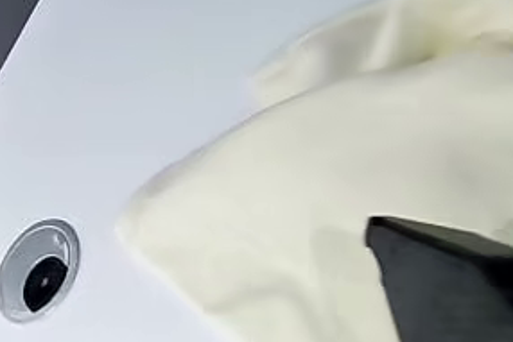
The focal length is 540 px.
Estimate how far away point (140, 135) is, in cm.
32.5
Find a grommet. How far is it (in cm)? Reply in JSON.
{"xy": [36, 273], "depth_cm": 32.4}
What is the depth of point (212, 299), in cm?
24.2
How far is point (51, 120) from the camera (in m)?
0.387
